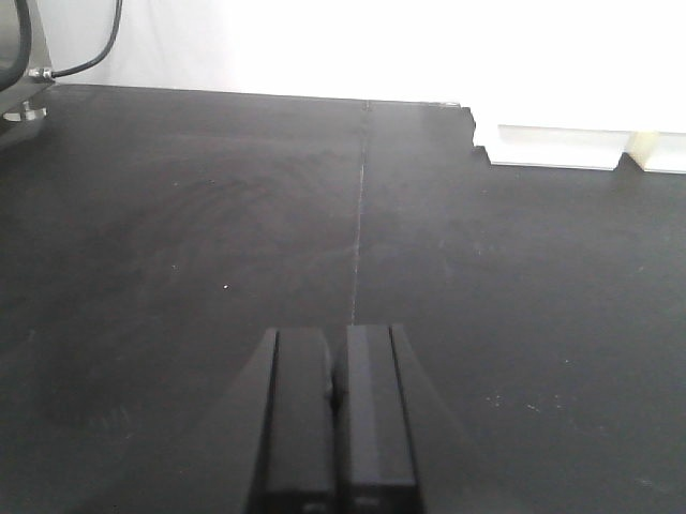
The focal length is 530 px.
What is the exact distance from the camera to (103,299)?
0.370m

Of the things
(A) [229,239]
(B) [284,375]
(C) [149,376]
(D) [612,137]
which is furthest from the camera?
(D) [612,137]

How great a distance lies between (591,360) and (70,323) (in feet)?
1.095

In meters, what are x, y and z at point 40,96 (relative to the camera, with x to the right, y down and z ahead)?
(-0.388, -0.184, 0.705)

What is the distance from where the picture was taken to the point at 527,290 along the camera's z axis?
38.9 centimetres

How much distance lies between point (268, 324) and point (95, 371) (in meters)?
0.106

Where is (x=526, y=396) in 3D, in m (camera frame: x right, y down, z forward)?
(0.112, 0.093, 0.306)

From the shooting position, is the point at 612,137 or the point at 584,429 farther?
the point at 612,137

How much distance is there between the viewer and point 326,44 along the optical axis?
72.6 cm

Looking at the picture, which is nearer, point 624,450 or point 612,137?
point 624,450

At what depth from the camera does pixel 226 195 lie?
503mm

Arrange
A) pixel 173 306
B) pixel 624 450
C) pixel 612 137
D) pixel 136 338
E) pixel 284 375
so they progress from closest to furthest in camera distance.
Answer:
pixel 284 375 → pixel 624 450 → pixel 136 338 → pixel 173 306 → pixel 612 137

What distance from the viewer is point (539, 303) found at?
37.8cm

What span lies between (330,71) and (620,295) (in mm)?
498

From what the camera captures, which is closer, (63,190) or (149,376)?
(149,376)

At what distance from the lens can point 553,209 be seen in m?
0.494

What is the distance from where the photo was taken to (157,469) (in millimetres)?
69

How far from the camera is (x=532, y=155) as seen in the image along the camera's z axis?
0.563 m

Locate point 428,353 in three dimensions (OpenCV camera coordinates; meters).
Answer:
(0.060, 0.075, 0.333)

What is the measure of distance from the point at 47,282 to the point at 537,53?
63.1cm

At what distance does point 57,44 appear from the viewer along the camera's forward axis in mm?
745

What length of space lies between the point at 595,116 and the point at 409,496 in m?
0.541

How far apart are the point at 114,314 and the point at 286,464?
31.5cm
